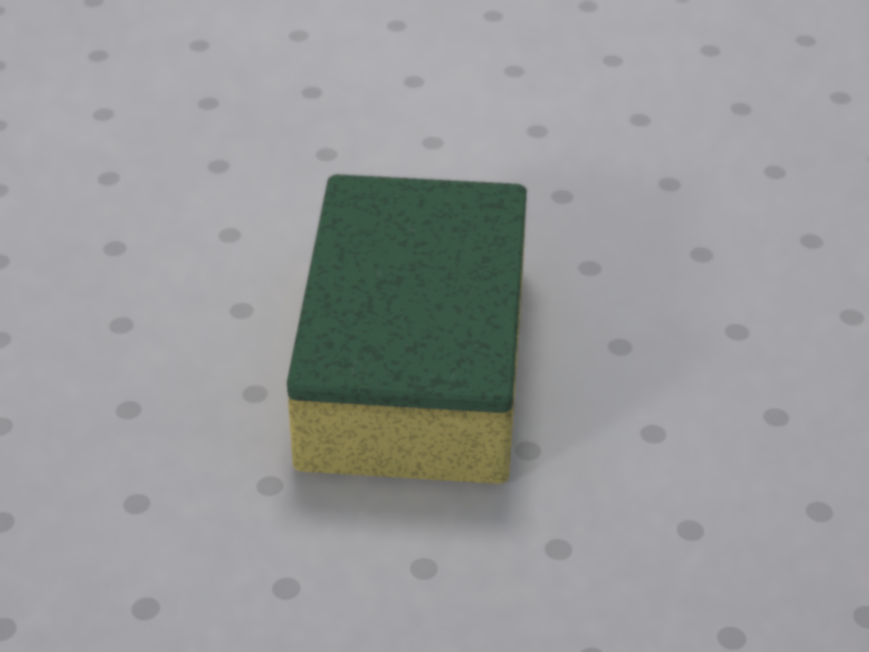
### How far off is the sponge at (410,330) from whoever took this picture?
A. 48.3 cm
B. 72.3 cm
A

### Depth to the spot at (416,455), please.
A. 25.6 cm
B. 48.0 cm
B

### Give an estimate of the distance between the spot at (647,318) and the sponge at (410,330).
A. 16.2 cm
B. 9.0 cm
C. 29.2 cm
B

